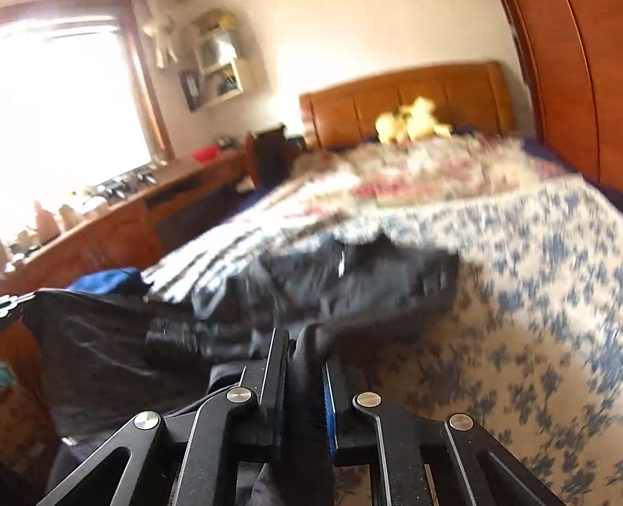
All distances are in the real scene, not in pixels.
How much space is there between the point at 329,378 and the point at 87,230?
143.3 centimetres

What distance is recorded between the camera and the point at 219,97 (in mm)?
2050

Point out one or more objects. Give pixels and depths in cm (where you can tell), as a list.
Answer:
- long wooden desk [122, 223]: 126.9 cm
- bright window [48, 114]

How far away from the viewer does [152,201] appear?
145.3 centimetres

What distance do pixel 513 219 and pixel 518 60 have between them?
161.2 centimetres

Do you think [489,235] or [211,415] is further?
[489,235]

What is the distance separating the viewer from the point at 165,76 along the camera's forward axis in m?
1.885

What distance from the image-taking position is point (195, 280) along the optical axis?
2.555 feet

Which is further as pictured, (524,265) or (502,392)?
(524,265)

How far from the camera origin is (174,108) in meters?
1.999

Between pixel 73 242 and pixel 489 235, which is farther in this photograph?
pixel 73 242

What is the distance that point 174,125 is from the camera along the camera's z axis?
2008 mm

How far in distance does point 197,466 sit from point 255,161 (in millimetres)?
1612

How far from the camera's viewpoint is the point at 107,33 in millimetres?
1431

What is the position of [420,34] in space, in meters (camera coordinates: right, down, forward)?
(0.727, -1.423, 1.503)

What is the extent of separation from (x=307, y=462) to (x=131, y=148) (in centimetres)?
226.5

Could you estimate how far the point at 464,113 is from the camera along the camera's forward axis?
1.568 m

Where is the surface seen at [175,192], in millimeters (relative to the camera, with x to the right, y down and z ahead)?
(-785, -355, 1605)
